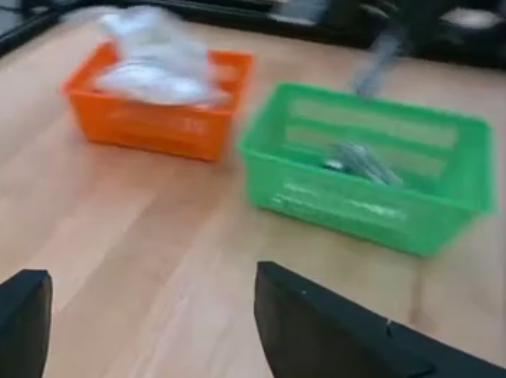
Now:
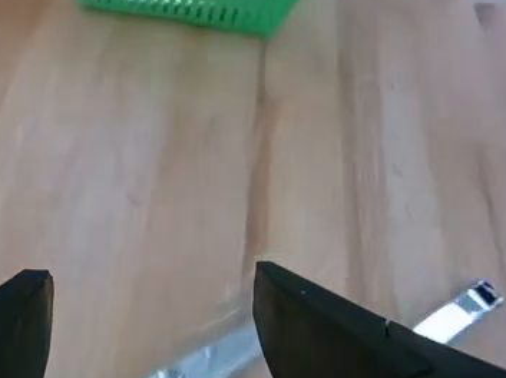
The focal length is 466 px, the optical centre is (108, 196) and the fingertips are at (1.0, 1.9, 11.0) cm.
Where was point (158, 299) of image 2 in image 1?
out of view
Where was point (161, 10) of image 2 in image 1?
[323, 220]
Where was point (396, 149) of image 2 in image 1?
out of view
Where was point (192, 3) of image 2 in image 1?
[352, 219]
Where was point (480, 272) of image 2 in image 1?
out of view
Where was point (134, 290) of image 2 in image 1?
out of view
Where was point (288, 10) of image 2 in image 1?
[448, 240]
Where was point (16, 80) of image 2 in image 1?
[189, 254]
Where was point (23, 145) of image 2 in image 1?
[185, 313]
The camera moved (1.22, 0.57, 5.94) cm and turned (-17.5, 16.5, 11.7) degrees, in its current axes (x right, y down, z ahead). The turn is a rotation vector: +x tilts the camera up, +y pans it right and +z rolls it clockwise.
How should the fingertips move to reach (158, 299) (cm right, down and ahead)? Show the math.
Same point in image 1: out of view, so can't triangulate
Depth ≈ 21.3 cm
Right of the camera = (x − centre x) × depth / focal length = (158 − 108) × 21.3 / 466 = 2.3 cm
Down from the camera = (y − centre y) × depth / focal length = (299 − 196) × 21.3 / 466 = 4.7 cm
From the fingertips = (right, down, depth) − fingertips = (2.3, 4.7, 21.3) − (1.0, 1.9, 11.0) = (1.3, 2.8, 10.3) cm
Between the fingers? no
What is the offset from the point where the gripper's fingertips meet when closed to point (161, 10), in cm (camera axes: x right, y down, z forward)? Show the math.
Same point in image 1: (323, 220)
Lens distortion: small
Corrected for the turn = (323, 220) rotated by (17.5, -16.5, -11.7) degrees = (167, 49)
Parallax in y = 49 − 10 = 39 px
Pixels from centre = 49 − 196 = -147 px
Depth = (focal length × move down − pixels from centre × move ahead) / parallax = (466 × 0.57 − (-147) × 5.94) / 39 = (265.62 − (-873.18)) / 39 = 1138.8 / 39 = 29.2 cm
Right of the camera = (x − centre x) × depth / focal length = (161 − 108) × 29.2 / 466 = 3.3 cm
Down from the camera = (y − centre y) × depth / focal length = (10 − 196) × 29.2 / 466 = -11.7 cm
From the fingertips = (right, down, depth) − fingertips = (3.3, -11.7, 29.2) − (1.0, 1.9, 11.0) = (2.3, -13.6, 18.2) cm
Between the fingers? no
